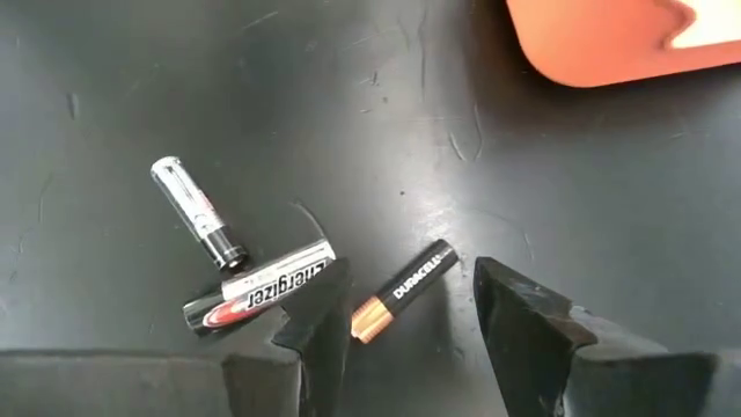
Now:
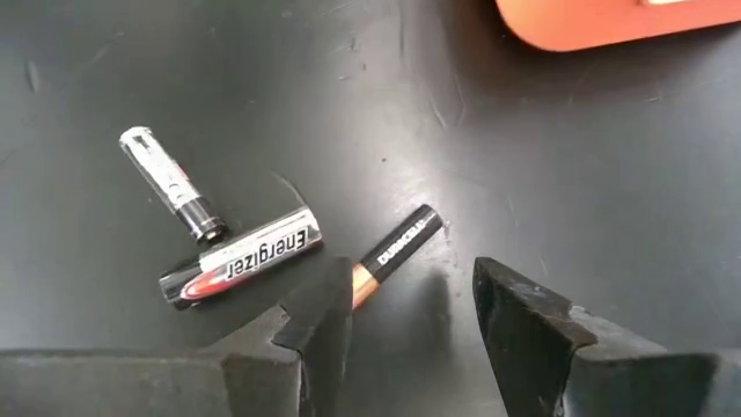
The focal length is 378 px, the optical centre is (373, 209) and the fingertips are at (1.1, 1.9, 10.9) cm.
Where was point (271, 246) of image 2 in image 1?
[290, 277]
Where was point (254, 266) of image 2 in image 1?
[273, 297]
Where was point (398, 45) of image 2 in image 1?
[420, 79]
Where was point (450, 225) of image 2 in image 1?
[466, 259]
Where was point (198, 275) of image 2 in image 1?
[220, 303]
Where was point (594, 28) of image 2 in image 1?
[615, 65]
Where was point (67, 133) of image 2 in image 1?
[102, 161]
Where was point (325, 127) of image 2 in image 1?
[346, 159]
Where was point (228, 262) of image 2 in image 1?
[249, 291]
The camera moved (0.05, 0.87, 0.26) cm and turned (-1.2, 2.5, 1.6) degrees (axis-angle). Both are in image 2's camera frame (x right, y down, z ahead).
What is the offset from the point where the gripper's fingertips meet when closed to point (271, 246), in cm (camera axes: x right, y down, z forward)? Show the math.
Match in image 1: (290, 277)
Lens distortion: small
Corrected for the turn = (290, 277) rotated by (1.2, -2.5, -1.6) degrees = (275, 272)
Disparity in y = 272 - 246 = 26 px
Pixels from centre = 272 - 209 = 63 px
Depth = (focal length * move down - pixels from centre * move ahead) / disparity = (378 * 0.87 - 63 * 0.26) / 26 = (328.86 - 16.38) / 26 = 312.48 / 26 = 12.0 cm
Right of the camera = (x - centre x) * depth / focal length = (271 - 373) * 12.0 / 378 = -3.2 cm
Down from the camera = (y - centre y) * depth / focal length = (246 - 209) * 12.0 / 378 = 1.2 cm
Offset = (right, down, depth) - fingertips = (-3.2, 1.2, 12.0) - (1.1, 1.9, 10.9) = (-4.3, -0.7, 1.1) cm
Between the fingers? maybe
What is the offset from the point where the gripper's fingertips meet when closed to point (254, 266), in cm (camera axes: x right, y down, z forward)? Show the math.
Match in image 1: (273, 297)
Lens distortion: small
Corrected for the turn = (273, 297) rotated by (1.2, -2.5, -1.6) degrees = (258, 293)
Disparity in y = 293 - 266 = 27 px
Pixels from centre = 293 - 209 = 84 px
Depth = (focal length * move down - pixels from centre * move ahead) / disparity = (378 * 0.87 - 84 * 0.26) / 27 = (328.86 - 21.84) / 27 = 307.02 / 27 = 11.4 cm
Right of the camera = (x - centre x) * depth / focal length = (254 - 373) * 11.4 / 378 = -3.6 cm
Down from the camera = (y - centre y) * depth / focal length = (266 - 209) * 11.4 / 378 = 1.7 cm
Offset = (right, down, depth) - fingertips = (-3.6, 1.7, 11.4) - (1.1, 1.9, 10.9) = (-4.7, -0.2, 0.5) cm
Between the fingers? maybe
